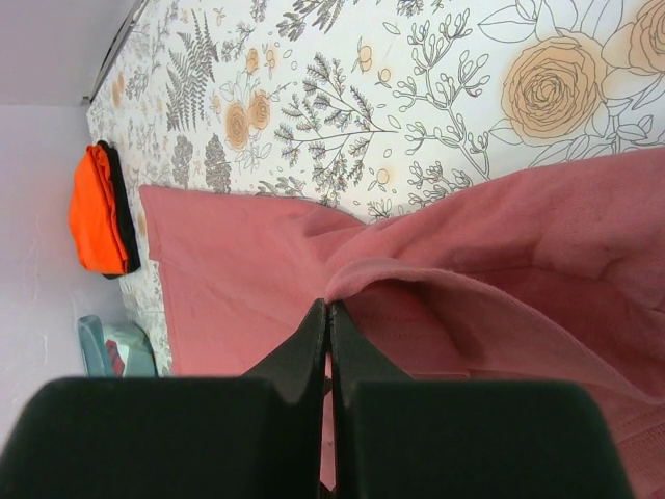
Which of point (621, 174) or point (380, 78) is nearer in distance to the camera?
point (621, 174)

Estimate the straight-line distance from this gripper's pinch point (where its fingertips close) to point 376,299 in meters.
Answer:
0.023

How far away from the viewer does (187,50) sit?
40.3 centimetres

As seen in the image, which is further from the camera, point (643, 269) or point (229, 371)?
point (229, 371)

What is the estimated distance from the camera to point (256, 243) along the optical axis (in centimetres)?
35.3

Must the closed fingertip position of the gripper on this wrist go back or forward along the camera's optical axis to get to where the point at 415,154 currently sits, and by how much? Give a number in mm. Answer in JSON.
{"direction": "forward", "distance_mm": 67}

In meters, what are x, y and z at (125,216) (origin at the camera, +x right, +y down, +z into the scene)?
(-0.342, -0.062, 0.669)

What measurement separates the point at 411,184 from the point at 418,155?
0.052 ft

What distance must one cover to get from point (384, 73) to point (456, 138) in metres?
0.059

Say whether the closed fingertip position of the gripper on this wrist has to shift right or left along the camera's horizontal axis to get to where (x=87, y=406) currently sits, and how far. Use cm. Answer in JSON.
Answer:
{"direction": "left", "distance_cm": 1.8}

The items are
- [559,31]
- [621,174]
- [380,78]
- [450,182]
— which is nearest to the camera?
[621,174]

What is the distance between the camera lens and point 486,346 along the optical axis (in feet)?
0.611

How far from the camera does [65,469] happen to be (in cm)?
3.0

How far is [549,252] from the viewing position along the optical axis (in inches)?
6.10

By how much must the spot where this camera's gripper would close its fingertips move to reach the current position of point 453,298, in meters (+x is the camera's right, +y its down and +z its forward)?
(0.052, -0.001, 0.020)

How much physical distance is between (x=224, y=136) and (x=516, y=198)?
0.286 metres

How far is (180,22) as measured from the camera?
406 mm

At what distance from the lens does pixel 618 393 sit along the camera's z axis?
0.523 feet

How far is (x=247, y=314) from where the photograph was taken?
0.396m

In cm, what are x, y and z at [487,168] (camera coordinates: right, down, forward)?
(7.1, -3.9, 18.6)

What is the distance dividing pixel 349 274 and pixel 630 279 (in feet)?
0.318

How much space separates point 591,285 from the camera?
15.5 cm

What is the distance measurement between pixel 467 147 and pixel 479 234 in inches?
1.76

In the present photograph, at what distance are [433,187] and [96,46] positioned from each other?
26.08 inches

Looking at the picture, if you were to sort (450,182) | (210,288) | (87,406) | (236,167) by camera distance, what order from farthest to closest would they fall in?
(210,288), (236,167), (450,182), (87,406)

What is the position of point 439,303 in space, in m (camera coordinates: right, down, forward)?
(0.045, 0.021, 0.173)

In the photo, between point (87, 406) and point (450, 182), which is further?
point (450, 182)
